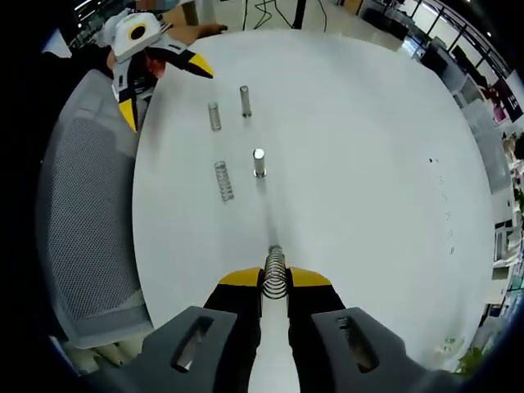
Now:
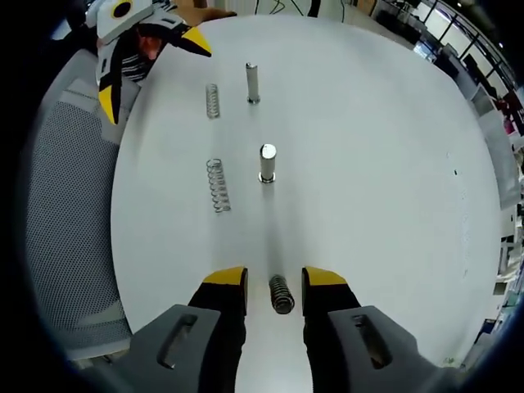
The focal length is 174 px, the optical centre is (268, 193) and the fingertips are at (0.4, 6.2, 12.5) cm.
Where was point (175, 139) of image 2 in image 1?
[186, 147]
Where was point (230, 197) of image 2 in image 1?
[233, 189]
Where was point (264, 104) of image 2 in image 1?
[257, 115]
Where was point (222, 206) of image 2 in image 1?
[227, 195]
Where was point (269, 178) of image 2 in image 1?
[261, 173]
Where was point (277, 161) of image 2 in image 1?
[266, 161]
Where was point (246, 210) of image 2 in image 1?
[245, 198]
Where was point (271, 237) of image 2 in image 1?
[266, 223]
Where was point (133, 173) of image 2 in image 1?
[152, 176]
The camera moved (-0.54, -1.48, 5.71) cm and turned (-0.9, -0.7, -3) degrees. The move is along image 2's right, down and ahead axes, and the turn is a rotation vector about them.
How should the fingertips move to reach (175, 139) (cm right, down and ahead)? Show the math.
Same point in image 1: (186, 147)
Lens distortion: too large to triangulate
Estimated depth ≈ 18.0 cm
Right of the camera ≈ -11.2 cm
Down from the camera ≈ -6.5 cm
Offset = (right, down, depth) - fingertips = (-11.2, -6.5, 18.0) - (0.4, 6.2, 12.5) = (-11.6, -12.7, 5.5) cm
If I closed now, would that point be between the fingertips? no
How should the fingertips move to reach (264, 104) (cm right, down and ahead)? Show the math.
Same point in image 1: (257, 115)
Lens distortion: small
With the camera's turn undone = (257, 115) rotated by (0.9, 0.7, 3) degrees = (263, 111)
Parallax in y = 111 - 104 = 7 px, too small to triangulate
Estimated depth ≈ 19.3 cm
Right of the camera ≈ -0.5 cm
Down from the camera ≈ -10.9 cm
Offset = (right, down, depth) - fingertips = (-0.5, -10.9, 19.3) - (0.4, 6.2, 12.5) = (-0.9, -17.1, 6.8) cm
If I closed now, would that point be between the fingertips? no
